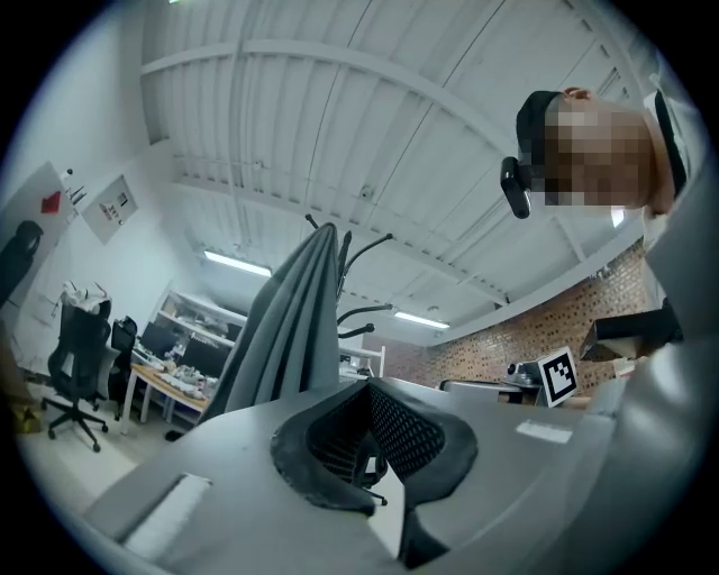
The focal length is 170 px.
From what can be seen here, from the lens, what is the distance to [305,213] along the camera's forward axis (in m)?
1.738

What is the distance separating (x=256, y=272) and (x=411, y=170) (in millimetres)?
2331

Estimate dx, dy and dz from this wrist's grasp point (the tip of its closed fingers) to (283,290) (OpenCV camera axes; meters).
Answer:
(-0.104, -0.053, 0.088)

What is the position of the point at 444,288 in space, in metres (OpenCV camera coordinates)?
(1.354, -0.035, 2.652)

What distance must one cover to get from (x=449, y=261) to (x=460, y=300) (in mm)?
1116

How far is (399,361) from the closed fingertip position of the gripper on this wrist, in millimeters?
5539

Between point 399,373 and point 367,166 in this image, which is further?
point 399,373

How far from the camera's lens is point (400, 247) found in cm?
200.5

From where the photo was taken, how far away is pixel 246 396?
12.6 cm

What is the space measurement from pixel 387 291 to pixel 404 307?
663 millimetres

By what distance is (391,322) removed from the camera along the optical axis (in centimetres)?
381.3

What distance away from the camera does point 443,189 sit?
1.394 meters

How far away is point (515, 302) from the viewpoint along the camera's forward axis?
7.618 feet

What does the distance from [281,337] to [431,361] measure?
14.477 ft

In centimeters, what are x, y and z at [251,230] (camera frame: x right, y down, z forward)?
(-163.0, -87.4, 216.4)

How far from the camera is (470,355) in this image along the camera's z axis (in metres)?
2.887

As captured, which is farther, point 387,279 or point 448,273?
point 387,279

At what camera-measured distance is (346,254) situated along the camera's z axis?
0.558 metres

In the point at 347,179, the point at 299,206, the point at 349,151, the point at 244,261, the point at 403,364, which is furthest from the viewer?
the point at 403,364

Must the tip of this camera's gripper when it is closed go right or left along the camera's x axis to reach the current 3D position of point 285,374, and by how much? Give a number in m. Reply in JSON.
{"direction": "left", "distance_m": 0.087}

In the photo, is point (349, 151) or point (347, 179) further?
point (347, 179)

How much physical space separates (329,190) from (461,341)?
360.7 centimetres

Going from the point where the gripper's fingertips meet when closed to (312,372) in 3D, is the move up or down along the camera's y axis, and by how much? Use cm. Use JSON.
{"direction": "down", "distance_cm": 4.0}

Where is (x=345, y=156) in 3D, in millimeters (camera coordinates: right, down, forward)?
(-150, -1195, 1287)

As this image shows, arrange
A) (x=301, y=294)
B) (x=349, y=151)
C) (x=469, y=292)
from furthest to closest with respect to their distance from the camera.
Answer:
(x=469, y=292), (x=349, y=151), (x=301, y=294)

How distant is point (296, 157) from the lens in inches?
51.79

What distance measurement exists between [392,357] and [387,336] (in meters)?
2.223
